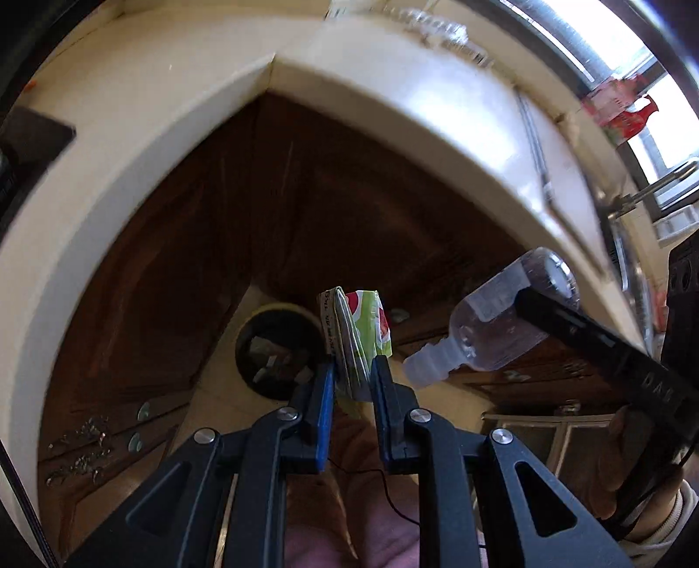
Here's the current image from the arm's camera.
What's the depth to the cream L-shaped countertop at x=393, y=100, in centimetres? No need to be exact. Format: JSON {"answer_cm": 17}
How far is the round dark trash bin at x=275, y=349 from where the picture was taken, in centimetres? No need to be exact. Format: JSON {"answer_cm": 70}
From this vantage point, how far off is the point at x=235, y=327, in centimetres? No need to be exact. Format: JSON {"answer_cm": 76}
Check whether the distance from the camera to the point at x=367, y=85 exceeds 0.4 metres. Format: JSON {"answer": false}
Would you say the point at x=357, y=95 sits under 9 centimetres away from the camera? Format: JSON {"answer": false}
